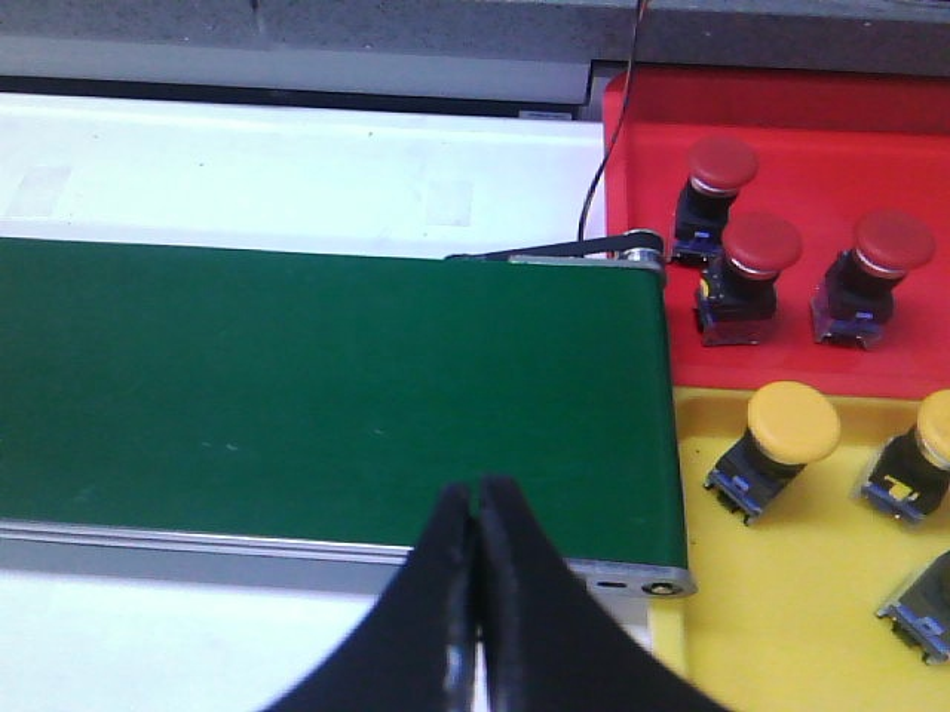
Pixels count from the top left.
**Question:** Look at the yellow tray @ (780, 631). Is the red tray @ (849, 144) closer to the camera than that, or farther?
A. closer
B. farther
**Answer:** B

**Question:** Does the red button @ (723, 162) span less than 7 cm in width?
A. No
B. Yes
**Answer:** B

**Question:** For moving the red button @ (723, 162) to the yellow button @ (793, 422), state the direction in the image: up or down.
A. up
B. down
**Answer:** B

